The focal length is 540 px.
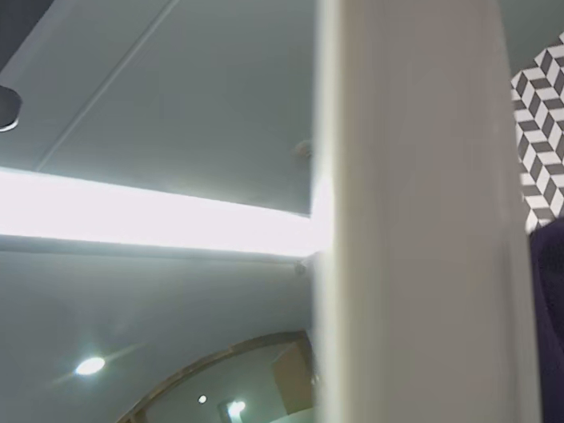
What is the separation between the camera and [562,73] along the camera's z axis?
2.181 ft

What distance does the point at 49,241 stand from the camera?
0.57 metres

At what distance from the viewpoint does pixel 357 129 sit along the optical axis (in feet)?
0.18

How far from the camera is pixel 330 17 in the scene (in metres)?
0.06

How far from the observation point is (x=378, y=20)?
59 millimetres

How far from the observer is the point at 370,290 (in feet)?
0.18

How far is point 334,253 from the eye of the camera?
0.06 meters
